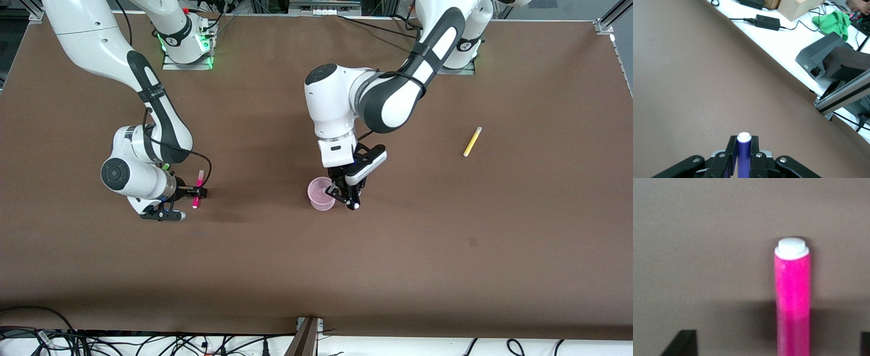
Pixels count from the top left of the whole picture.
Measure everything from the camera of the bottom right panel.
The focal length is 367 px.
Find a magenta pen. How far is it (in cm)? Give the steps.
Pixel: (792, 337)
Edges: (777, 339), (809, 339)
Size in the image = 809 - 777 = 32 px
Real size ≈ 1.5 cm
Depth = focal length × real size / size in the image = 367 × 1.5 / 32 = 17.2 cm
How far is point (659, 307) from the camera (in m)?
0.187
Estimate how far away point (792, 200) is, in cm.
16.4
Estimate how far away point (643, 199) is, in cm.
17.0
